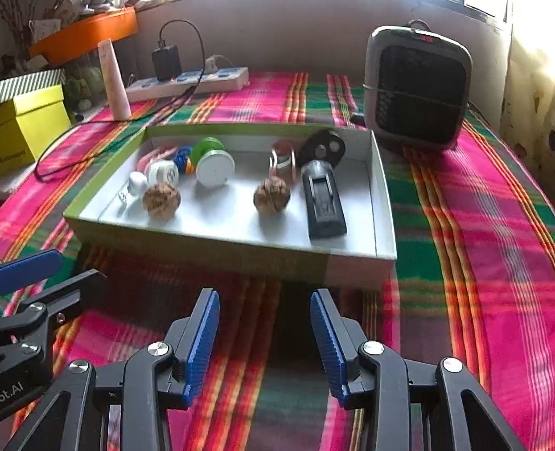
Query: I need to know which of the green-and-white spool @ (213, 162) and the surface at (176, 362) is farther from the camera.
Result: The green-and-white spool @ (213, 162) is more distant.
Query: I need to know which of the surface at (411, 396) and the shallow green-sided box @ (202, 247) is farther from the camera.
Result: The shallow green-sided box @ (202, 247) is more distant.
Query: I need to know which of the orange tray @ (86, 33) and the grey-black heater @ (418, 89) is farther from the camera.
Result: The orange tray is more distant.
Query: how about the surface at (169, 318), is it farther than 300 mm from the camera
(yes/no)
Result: No.
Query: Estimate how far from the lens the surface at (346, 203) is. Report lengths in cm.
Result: I'd say 22 cm.
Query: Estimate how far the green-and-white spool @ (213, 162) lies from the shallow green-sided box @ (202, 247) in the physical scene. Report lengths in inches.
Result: approx 4 in
